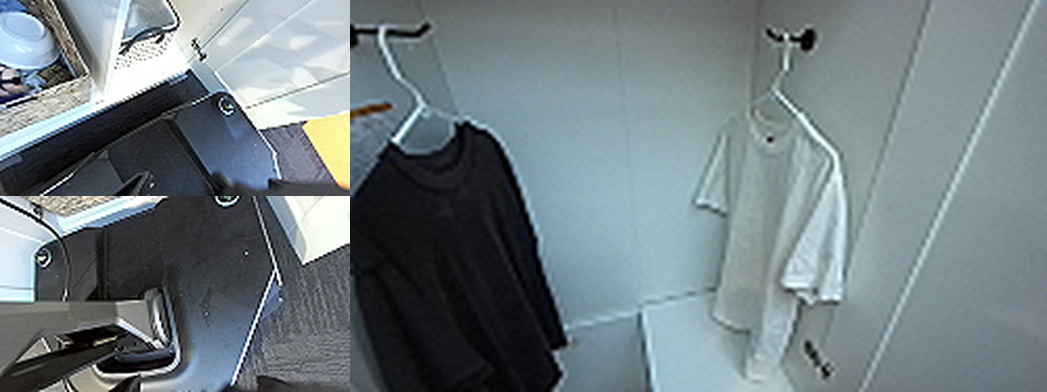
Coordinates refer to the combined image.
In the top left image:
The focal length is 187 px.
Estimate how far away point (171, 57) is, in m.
0.83
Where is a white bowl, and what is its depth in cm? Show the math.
Location: (25, 38)
Edges: (29, 15), (29, 70)
Apparent size = 70 - 15 = 55 px
True size ≈ 15.3 cm
Depth = focal length · true size / apparent size = 187 · 15.3 / 55 = 52.0 cm
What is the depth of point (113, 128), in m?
0.72
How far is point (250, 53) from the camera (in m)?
0.61
